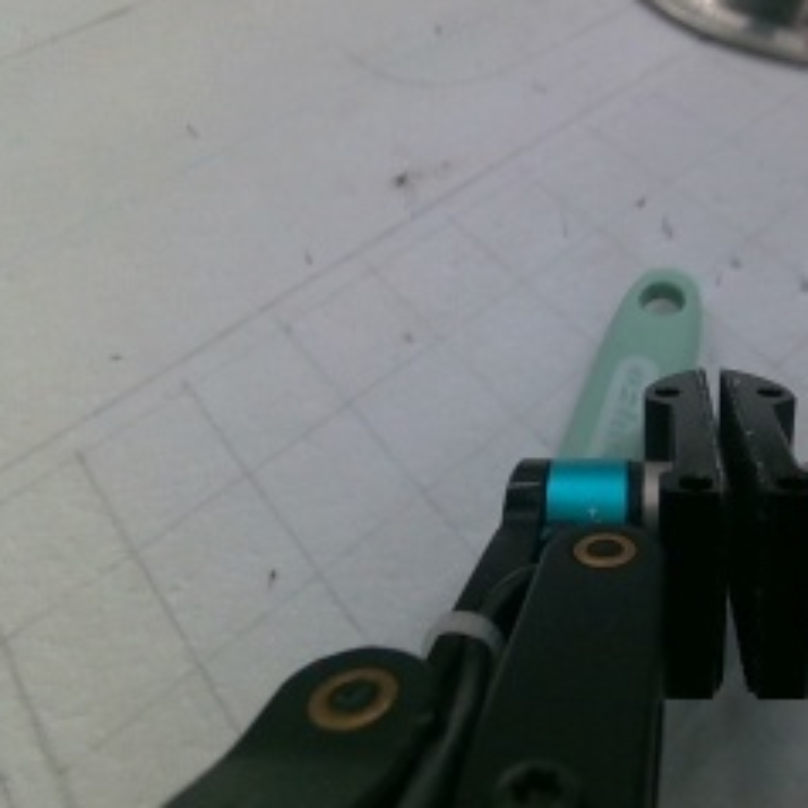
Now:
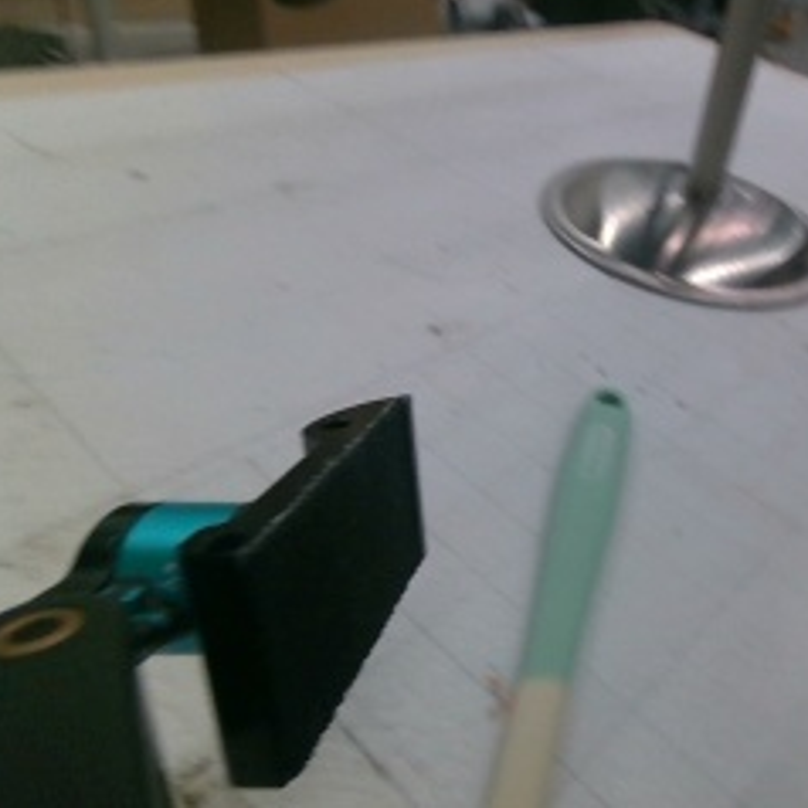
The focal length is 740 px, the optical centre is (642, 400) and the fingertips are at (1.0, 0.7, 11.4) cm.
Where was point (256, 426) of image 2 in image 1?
[109, 388]
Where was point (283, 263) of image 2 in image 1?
[198, 93]
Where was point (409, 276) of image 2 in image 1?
[377, 89]
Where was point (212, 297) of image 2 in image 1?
[89, 165]
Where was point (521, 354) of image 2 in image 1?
[533, 211]
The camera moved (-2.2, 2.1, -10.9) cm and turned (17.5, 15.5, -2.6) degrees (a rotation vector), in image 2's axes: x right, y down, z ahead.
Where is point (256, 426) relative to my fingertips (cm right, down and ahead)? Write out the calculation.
Match in image 1: (109, 388)
Lens distortion: small
With the camera's turn undone = (109, 388) rotated by (-17.5, -15.5, 2.6) degrees = (-323, 615)
Parallax in x = -323 - 256 = -579 px
Pixels from centre = -323 - 642 = -965 px
Depth = (focal length * move right - pixels from centre * move ahead) / parallax = (740 * (-2.2) - (-965) * (-10.9)) / (-579) = (-1628 - 10518.5) / (-579) = -12146.5 / (-579) = 21.0 cm
Right of the camera = (x - centre x) * depth / focal length = (256 - 642) * 21.0 / 740 = -11.0 cm
Down from the camera = (y - centre y) * depth / focal length = (426 - 400) * 21.0 / 740 = 0.7 cm
Offset = (right, down, depth) - fingertips = (-11.0, 0.7, 21.0) - (1.0, 0.7, 11.4) = (-12.0, 0.0, 9.6) cm
Between the fingers? no
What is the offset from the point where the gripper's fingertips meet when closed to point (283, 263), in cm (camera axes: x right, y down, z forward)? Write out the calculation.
Match in image 1: (198, 93)
Lens distortion: small
With the camera's turn undone = (198, 93) rotated by (-17.5, -15.5, 2.6) degrees = (-62, 271)
Parallax in x = -62 - 283 = -345 px
Pixels from centre = -62 - 642 = -704 px
Depth = (focal length * move right - pixels from centre * move ahead) / parallax = (740 * (-2.2) - (-704) * (-10.9)) / (-345) = (-1628 - 7673.6) / (-345) = -9301.6 / (-345) = 27.0 cm
Right of the camera = (x - centre x) * depth / focal length = (283 - 642) * 27.0 / 740 = -13.1 cm
Down from the camera = (y - centre y) * depth / focal length = (263 - 400) * 27.0 / 740 = -5.0 cm
Offset = (right, down, depth) - fingertips = (-13.1, -5.0, 27.0) - (1.0, 0.7, 11.4) = (-14.1, -5.7, 15.6) cm
Between the fingers? no
